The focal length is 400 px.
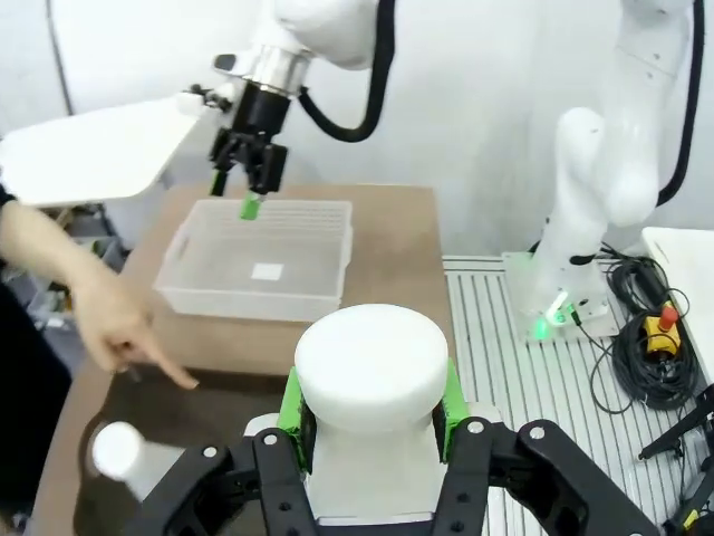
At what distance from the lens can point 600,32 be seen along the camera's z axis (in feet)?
3.595

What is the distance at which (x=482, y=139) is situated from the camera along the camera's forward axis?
4.850 ft

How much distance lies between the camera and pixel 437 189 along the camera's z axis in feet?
5.356

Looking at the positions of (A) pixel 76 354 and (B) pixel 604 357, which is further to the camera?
(A) pixel 76 354

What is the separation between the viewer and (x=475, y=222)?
1.725m

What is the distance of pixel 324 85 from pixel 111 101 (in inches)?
35.68

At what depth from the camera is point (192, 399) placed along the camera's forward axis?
0.518 meters

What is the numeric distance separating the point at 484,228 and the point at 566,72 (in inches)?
30.47

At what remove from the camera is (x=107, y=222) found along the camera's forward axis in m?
1.799

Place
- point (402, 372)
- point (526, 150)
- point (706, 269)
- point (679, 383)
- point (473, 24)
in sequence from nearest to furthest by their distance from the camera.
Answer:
point (402, 372)
point (679, 383)
point (706, 269)
point (473, 24)
point (526, 150)

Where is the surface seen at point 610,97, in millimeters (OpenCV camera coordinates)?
(379, -262, 481)

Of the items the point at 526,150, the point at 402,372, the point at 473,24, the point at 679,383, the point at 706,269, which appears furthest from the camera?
the point at 526,150

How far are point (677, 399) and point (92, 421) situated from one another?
3.507ft

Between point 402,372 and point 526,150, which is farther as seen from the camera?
point 526,150

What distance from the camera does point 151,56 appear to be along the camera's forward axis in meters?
1.232

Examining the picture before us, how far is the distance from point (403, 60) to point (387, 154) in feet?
1.265

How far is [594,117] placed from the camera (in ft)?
1.919

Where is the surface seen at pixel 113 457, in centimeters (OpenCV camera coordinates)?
(-21.9, 16.5, 29.0)

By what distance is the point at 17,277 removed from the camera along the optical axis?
1745 millimetres

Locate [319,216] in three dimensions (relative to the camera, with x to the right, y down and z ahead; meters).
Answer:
(-0.066, -0.100, 0.700)

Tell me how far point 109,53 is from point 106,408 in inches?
56.11

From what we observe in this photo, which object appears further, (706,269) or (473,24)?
(473,24)

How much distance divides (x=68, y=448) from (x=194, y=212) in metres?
0.459
